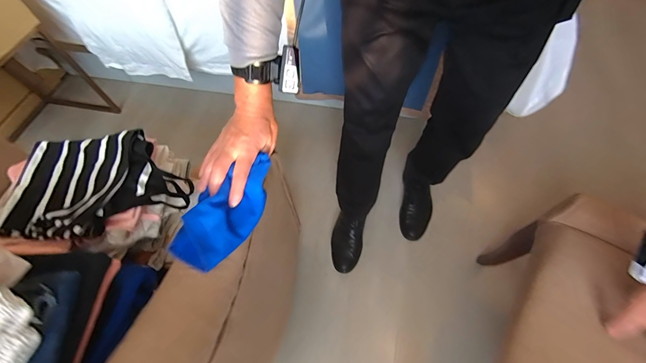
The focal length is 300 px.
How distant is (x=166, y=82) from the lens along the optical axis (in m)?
1.44

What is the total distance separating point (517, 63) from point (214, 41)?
2.977ft

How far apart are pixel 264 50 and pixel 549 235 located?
2.140ft

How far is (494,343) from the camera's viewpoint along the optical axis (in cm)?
87.8

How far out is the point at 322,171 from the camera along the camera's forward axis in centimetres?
115.8

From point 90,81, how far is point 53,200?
1.37 metres

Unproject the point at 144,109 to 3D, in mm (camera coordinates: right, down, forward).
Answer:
(-817, -332, 1392)

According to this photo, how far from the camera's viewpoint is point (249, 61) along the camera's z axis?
444 millimetres

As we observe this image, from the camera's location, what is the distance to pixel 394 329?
3.057 ft

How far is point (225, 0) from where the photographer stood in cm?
40.9

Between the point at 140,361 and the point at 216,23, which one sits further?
the point at 216,23

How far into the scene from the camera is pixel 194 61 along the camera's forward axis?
1.12 metres

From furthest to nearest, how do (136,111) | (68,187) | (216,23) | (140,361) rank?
(136,111)
(216,23)
(68,187)
(140,361)

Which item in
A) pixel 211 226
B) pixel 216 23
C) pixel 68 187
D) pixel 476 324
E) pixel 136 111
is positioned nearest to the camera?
pixel 211 226

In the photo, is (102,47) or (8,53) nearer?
(8,53)

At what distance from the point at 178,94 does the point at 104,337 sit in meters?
1.29

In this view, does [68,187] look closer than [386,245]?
Yes

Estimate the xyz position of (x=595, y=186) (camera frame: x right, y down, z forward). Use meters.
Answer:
(0.974, 0.018, 1.085)

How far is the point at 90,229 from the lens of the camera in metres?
0.41

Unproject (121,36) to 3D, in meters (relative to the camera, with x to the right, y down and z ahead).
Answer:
(-0.696, -0.503, 1.049)

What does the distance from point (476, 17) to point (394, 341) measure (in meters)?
0.86

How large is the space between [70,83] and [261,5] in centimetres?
166.6

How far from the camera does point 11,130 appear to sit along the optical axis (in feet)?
4.34
